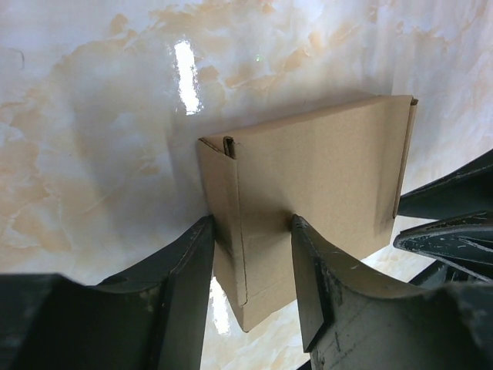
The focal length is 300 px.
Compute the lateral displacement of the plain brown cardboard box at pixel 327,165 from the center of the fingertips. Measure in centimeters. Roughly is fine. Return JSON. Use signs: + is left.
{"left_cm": -4}
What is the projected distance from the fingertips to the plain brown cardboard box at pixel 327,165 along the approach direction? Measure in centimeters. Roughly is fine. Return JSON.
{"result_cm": 2}
